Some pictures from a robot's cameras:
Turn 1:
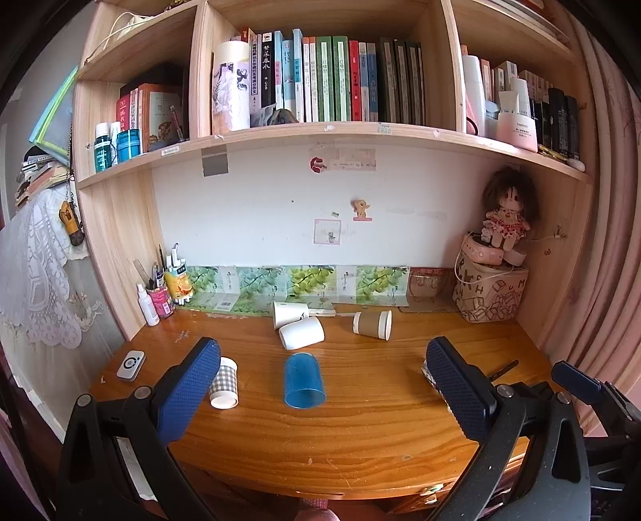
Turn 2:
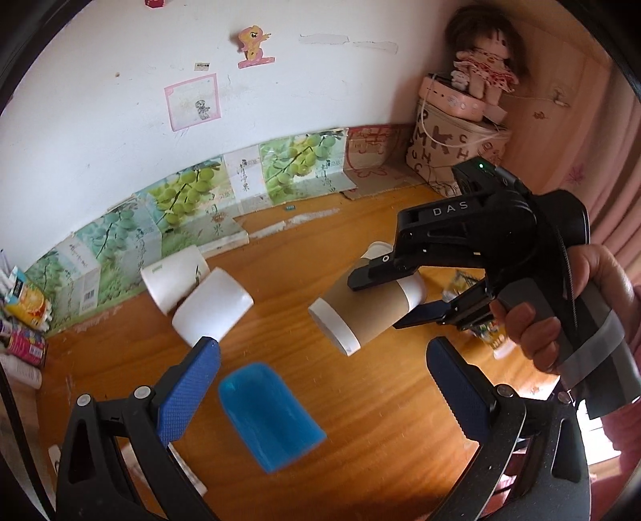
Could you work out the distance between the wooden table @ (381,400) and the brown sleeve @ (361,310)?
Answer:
13.5 cm
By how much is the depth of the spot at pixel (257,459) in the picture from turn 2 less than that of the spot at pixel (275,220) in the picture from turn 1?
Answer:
48.1 cm
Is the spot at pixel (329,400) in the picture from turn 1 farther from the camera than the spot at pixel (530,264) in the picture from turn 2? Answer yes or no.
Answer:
Yes
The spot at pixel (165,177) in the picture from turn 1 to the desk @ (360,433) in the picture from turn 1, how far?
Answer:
81.6 cm
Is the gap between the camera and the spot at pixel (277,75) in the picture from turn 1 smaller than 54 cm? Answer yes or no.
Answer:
Yes
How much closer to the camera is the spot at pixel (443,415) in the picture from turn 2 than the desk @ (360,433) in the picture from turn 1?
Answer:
11.9 cm
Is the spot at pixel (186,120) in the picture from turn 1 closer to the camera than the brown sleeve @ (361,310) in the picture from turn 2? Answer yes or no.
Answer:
No
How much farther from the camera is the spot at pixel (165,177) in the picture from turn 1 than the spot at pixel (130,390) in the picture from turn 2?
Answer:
37.9 cm
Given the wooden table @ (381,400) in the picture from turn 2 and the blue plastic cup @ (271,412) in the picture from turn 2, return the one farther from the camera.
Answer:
The wooden table
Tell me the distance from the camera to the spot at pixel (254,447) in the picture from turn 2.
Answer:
16.8 cm
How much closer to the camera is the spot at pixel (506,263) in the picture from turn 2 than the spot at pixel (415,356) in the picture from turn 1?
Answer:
37.9 cm
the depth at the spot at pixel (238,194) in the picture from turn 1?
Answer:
62.0 cm
